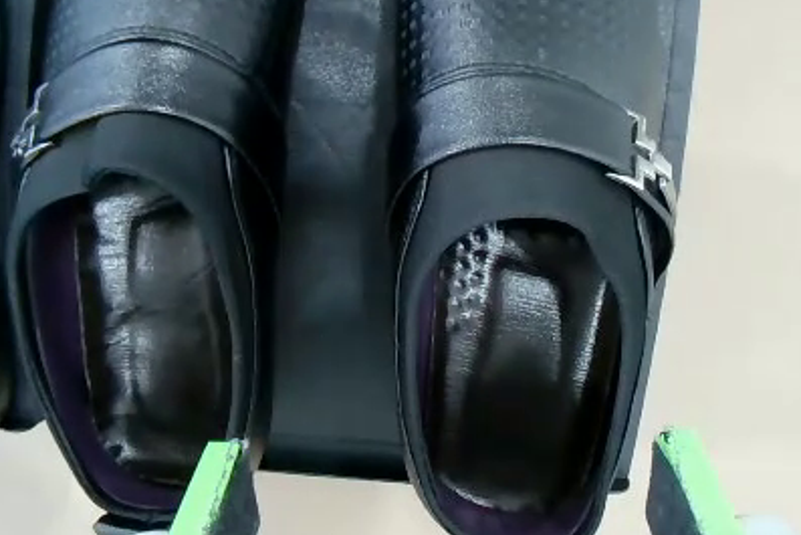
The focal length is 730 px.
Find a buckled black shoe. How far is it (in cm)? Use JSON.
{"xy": [533, 208], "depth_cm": 16.3}
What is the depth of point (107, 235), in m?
0.227
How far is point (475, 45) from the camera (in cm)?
18.1
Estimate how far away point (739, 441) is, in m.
0.346
